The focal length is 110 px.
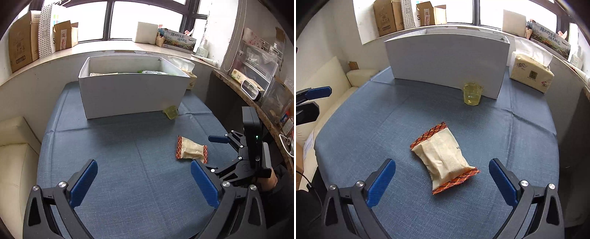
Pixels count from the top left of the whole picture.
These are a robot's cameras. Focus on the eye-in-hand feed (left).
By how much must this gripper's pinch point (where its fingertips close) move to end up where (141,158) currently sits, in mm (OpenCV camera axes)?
(-7, 29, 99)

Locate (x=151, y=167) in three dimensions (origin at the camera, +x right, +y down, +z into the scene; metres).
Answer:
(0.012, 0.081, 0.218)

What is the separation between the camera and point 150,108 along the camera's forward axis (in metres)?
0.322

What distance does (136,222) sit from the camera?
0.463ft

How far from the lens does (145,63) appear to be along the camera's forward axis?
0.400m

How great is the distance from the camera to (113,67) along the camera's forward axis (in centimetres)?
37.2

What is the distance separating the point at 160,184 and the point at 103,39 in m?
1.054

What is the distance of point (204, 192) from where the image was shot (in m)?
0.074

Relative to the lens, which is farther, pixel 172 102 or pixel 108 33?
pixel 108 33

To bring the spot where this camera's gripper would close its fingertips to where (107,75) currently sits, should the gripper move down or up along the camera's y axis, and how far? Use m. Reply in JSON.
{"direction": "up", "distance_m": 0.143}

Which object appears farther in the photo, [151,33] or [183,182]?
[151,33]

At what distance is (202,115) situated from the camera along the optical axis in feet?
1.203

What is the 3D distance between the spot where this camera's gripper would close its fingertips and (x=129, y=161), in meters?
0.101

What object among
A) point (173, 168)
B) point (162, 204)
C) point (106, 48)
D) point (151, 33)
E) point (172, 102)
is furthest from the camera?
point (151, 33)

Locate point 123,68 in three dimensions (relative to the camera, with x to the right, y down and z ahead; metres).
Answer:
(-0.085, -0.228, 0.388)

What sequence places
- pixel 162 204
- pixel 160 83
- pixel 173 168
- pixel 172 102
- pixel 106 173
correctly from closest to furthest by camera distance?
pixel 162 204, pixel 106 173, pixel 173 168, pixel 160 83, pixel 172 102

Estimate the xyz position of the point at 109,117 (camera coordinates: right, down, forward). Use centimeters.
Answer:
(-9.5, -2.7, 29.1)

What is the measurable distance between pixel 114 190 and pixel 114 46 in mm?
597

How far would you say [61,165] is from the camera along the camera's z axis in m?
0.179

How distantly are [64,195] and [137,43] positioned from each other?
85.6 cm

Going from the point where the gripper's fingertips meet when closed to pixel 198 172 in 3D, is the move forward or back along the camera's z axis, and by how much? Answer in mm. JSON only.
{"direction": "back", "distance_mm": 40}

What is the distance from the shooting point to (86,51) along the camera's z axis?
0.361m

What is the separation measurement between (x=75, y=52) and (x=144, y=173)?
55.5 cm

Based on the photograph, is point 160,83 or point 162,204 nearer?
point 162,204

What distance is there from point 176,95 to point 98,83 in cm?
21.6

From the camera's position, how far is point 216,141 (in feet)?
0.799

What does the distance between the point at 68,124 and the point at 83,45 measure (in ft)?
2.170
